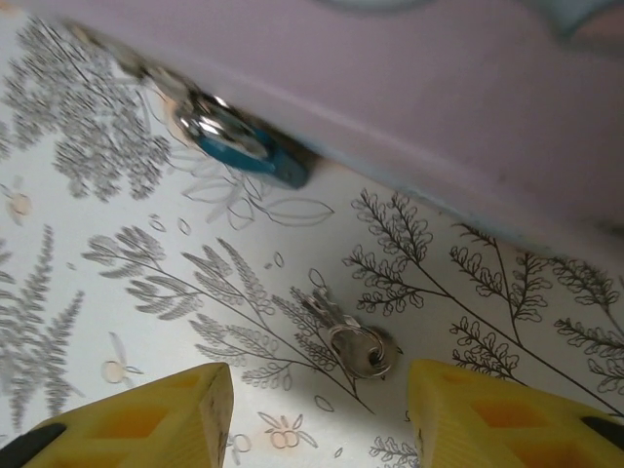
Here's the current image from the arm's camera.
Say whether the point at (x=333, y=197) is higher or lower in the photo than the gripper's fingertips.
Higher.
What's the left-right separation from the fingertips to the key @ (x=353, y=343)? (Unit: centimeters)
1.0 cm to the right.
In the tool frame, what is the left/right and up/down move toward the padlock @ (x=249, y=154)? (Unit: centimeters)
1.5 cm to the left, then 5.2 cm up.
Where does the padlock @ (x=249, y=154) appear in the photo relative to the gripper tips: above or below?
Above.
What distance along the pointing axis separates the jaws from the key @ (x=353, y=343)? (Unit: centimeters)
1.7 cm.
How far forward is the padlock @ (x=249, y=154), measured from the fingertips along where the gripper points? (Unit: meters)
0.013 m.
